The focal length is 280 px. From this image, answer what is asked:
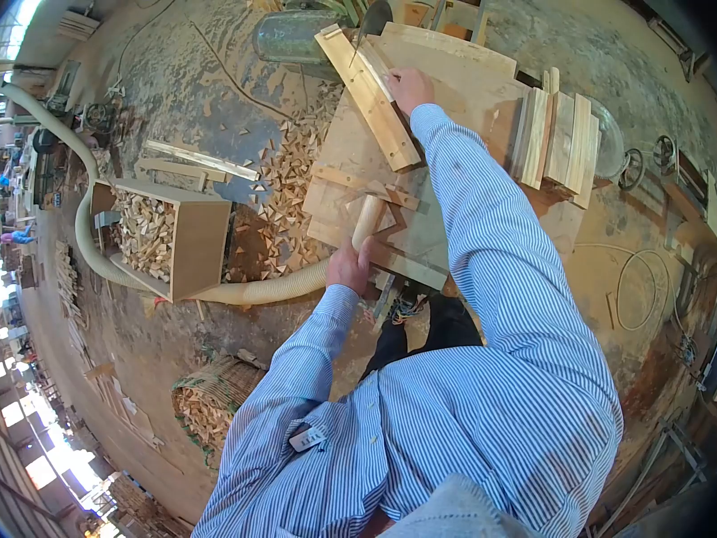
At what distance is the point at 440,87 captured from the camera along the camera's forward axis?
19.22 inches

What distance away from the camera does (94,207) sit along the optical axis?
4.232 feet

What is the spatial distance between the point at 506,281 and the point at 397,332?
116.7 cm

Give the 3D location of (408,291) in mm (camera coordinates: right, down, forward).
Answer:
(155, 70, 853)

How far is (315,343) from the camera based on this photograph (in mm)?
454

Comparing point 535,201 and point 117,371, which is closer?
point 535,201

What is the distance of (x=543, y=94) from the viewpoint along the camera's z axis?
35.8 cm

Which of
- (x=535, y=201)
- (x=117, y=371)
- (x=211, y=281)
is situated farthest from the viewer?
(x=117, y=371)

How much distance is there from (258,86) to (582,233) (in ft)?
7.02

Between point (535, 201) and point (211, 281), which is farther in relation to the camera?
point (211, 281)

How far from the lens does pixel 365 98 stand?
51.5 centimetres

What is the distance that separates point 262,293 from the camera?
4.849ft

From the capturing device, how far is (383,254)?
0.61 m

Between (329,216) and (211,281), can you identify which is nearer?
(329,216)

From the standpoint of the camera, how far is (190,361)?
1984 mm

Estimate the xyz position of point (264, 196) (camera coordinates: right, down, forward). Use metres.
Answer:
(-0.548, -0.427, 1.514)

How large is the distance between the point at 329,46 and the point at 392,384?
28.52 inches

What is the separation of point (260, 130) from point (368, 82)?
123.0cm

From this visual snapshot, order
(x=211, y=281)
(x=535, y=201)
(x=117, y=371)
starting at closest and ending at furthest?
1. (x=535, y=201)
2. (x=211, y=281)
3. (x=117, y=371)

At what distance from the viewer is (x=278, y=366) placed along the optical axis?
417 mm

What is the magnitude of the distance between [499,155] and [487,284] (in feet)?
1.23

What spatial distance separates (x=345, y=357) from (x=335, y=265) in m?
1.18

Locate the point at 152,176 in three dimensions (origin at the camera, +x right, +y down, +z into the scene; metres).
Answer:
(-1.738, -0.800, 1.763)
